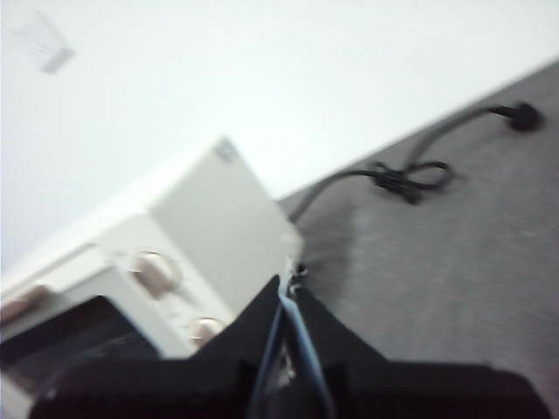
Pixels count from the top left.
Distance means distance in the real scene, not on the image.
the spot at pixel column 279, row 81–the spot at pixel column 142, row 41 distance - 0.258 meters
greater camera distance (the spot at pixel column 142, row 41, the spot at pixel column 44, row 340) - the spot at pixel column 142, row 41
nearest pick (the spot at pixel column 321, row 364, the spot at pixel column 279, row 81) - the spot at pixel column 321, row 364
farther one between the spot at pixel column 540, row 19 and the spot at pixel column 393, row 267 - the spot at pixel column 540, row 19
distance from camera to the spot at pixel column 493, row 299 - 0.311 meters
